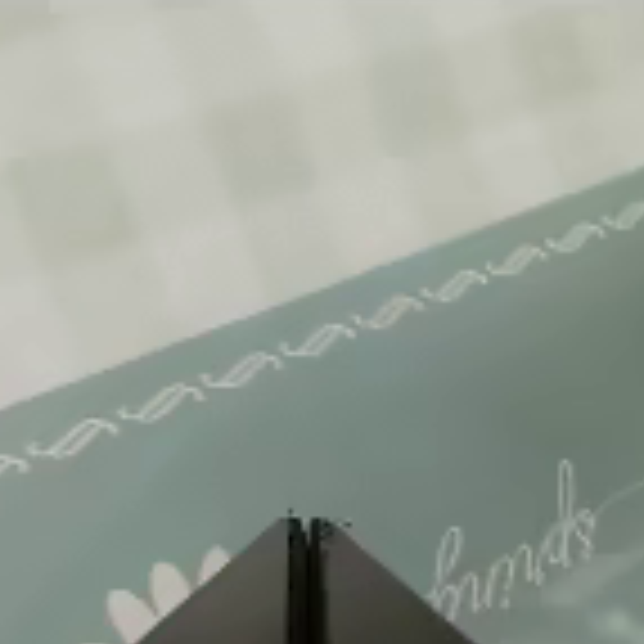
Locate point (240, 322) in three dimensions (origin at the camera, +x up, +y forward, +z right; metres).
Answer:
(0.000, 0.406, -0.030)

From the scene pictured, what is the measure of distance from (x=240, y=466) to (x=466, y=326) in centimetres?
11.6

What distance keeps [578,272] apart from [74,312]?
22.6 centimetres

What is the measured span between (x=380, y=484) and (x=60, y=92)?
0.188 metres

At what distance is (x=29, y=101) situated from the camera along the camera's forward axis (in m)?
0.378

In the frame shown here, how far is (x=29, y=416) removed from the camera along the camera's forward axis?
367mm

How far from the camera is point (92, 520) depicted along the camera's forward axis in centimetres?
37.2

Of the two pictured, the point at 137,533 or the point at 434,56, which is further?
the point at 434,56

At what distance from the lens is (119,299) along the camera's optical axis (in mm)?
386

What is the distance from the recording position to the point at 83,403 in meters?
0.376

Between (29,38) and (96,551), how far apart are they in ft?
0.588

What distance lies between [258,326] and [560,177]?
162 mm

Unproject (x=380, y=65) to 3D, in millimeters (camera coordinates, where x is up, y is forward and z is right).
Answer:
(103, 443, 24)

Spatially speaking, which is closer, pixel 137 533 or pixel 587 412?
pixel 137 533

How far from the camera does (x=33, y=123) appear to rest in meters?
0.378

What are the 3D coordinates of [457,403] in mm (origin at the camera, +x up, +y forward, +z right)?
(-33, 445, 56)

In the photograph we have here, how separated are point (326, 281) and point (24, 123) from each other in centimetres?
12.5

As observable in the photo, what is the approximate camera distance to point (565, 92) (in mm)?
486

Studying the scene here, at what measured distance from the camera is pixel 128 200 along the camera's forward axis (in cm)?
39.1

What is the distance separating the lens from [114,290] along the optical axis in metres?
0.385

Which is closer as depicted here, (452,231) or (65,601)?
(65,601)
